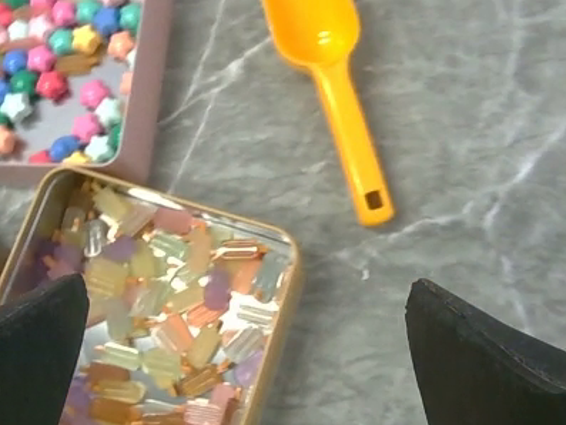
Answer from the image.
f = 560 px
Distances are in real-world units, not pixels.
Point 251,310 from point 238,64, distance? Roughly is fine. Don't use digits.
Seven inches.

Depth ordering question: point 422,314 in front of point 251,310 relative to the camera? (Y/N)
Y.

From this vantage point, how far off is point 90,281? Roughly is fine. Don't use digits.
Fifteen inches.

